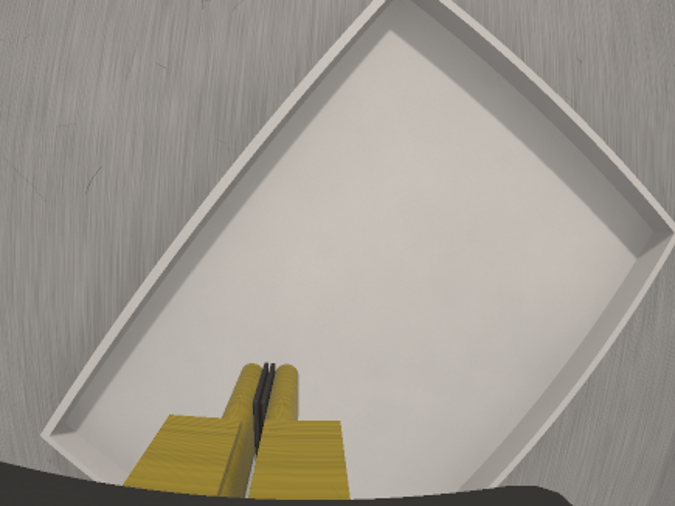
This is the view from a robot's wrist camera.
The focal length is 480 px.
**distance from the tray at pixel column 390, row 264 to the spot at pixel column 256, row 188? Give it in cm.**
About 6.1 centimeters.

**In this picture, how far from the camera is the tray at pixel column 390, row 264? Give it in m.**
About 0.191 meters.

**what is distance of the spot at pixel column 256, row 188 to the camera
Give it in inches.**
About 7.3 inches.

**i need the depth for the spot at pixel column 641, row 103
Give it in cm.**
About 19.6 centimeters.

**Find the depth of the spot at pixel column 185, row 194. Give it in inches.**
About 7.3 inches.

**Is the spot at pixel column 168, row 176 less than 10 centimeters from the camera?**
No.

